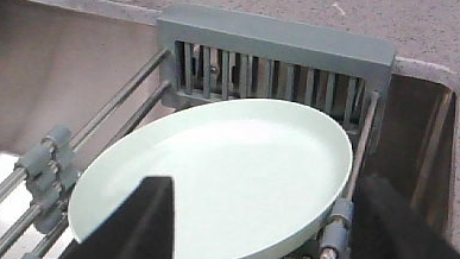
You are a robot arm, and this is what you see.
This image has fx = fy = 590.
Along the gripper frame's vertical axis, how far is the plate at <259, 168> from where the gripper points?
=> down: 13.8 cm
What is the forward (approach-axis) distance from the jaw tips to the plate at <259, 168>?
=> 25.2 cm
